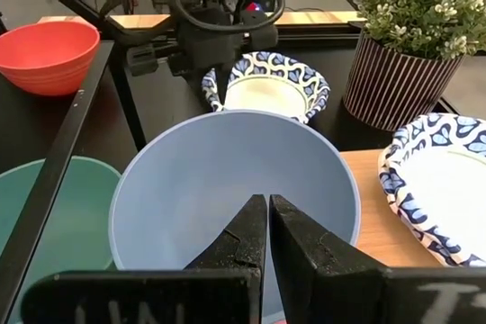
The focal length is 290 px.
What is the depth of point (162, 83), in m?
0.48
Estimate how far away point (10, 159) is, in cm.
36.3
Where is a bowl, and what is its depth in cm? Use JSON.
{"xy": [233, 154], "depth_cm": 23.6}
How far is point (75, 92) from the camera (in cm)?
45.7
